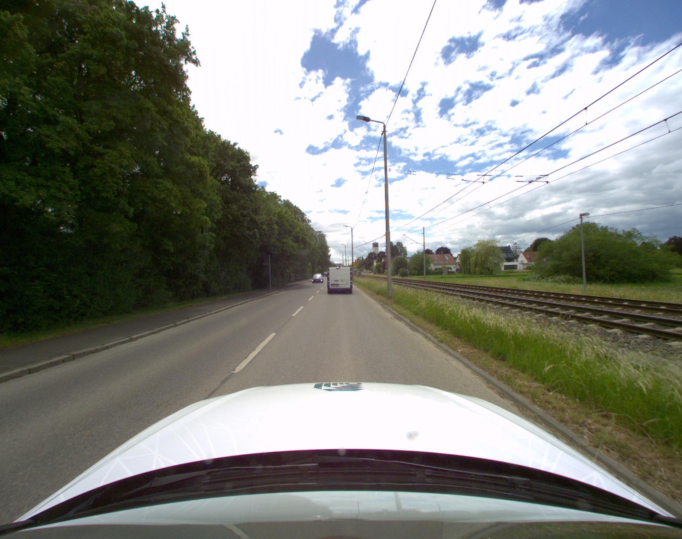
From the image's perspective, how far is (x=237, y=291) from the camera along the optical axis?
25.3 m

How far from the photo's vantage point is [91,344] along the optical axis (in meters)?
6.83

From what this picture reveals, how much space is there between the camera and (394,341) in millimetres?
6521

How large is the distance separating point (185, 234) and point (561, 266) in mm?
47124

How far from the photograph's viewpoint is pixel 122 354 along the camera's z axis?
235 inches

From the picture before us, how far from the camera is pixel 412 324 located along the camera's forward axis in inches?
337

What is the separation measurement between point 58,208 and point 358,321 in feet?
28.5

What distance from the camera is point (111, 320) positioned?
10.8 meters

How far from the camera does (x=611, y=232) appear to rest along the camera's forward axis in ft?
128

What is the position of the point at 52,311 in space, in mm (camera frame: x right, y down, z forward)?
(-10446, 1509, 10324)

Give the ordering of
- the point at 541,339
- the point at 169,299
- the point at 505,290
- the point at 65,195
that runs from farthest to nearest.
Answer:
1. the point at 505,290
2. the point at 169,299
3. the point at 65,195
4. the point at 541,339

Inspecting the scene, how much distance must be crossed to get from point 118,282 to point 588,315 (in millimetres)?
17739

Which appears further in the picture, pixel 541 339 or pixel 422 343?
pixel 422 343

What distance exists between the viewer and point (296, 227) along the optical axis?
34049mm

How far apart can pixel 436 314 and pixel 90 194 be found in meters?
10.5

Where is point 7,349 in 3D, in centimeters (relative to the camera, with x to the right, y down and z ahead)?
(-756, 178, 643)

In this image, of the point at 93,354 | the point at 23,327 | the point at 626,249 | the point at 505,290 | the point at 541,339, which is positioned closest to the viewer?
the point at 541,339

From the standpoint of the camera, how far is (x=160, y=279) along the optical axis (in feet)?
52.1

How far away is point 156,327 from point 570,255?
1900 inches

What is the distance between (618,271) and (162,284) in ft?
176

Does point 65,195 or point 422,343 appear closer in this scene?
point 422,343

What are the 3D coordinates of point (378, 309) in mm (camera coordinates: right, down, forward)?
(1544, 1661, 12324)

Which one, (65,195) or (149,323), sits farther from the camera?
(149,323)
